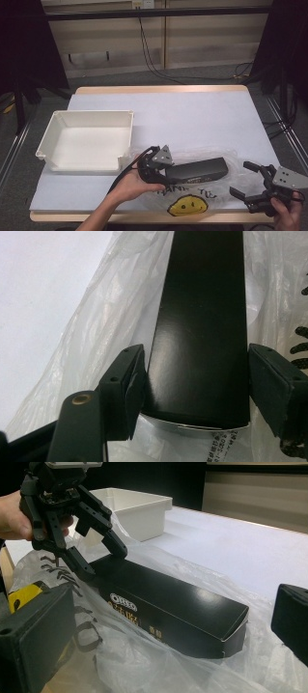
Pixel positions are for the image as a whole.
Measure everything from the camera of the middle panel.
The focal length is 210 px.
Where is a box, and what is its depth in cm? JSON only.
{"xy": [202, 302], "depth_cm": 10.5}
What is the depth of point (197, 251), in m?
0.130
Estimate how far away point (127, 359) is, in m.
0.087
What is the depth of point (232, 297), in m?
0.106
